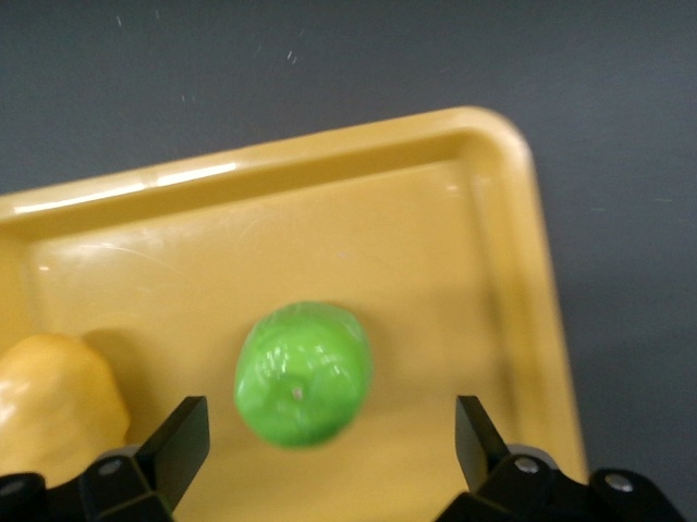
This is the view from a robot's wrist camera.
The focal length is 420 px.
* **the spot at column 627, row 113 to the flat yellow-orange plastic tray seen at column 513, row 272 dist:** 132 mm.
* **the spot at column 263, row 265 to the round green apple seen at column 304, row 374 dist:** 91 mm.
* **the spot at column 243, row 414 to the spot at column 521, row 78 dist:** 258 mm.
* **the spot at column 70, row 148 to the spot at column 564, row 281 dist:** 325 mm.
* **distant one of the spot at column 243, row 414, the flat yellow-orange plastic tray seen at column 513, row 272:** The flat yellow-orange plastic tray seen at column 513, row 272.
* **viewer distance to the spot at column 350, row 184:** 265 mm.
